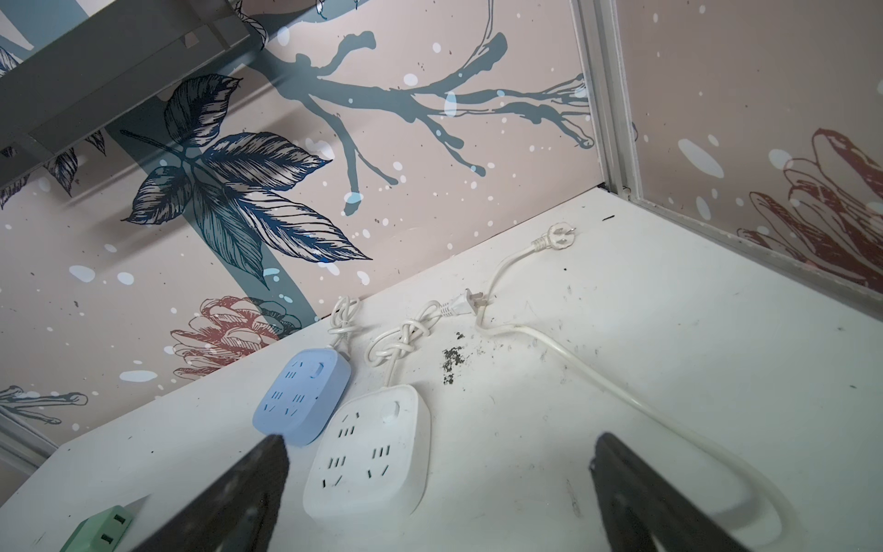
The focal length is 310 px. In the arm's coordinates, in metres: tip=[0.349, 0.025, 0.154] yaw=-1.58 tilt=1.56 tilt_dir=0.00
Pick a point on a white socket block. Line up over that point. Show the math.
White socket block: pixel (367, 459)
Going straight down, the gripper lands: below the picture
Offset right in the picture ≈ -0.109 m
Offset up in the picture ≈ 0.092 m
Picture right, in the arm's axes = (cos(yaw), sin(yaw)) = (cos(-1.58), sin(-1.58)) = (-0.009, -1.000)
Picture up, in the arm's axes = (-sin(yaw), cos(yaw)) = (1.000, -0.009)
Move = offset right × picture right + offset up × picture up = -0.109 × (-0.009, -1.000) + 0.092 × (1.000, -0.009) = (0.093, 0.108) m
New position = tip + move = (0.349, 0.025) + (0.093, 0.108) = (0.442, 0.133) m
Distance to move = √(0.093² + 0.108²) = 0.143 m
Already lined up (within 0.02 m)? 0.143 ≥ 0.02, so no
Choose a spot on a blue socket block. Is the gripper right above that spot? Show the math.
Blue socket block: pixel (301, 396)
Going straight down, the gripper lands: below the picture
Offset right in the picture ≈ -0.210 m
Offset up in the picture ≈ 0.183 m
Picture right, in the arm's axes = (cos(yaw), sin(yaw)) = (cos(-1.58), sin(-1.58)) = (-0.009, -1.000)
Picture up, in the arm's axes = (-sin(yaw), cos(yaw)) = (1.000, -0.009)
Move = offset right × picture right + offset up × picture up = -0.210 × (-0.009, -1.000) + 0.183 × (1.000, -0.009) = (0.185, 0.208) m
New position = tip + move = (0.349, 0.025) + (0.185, 0.208) = (0.534, 0.233) m
Distance to move = √(0.185² + 0.208²) = 0.278 m
Lined up (within 0.02 m)? 0.278 ≥ 0.02, so no
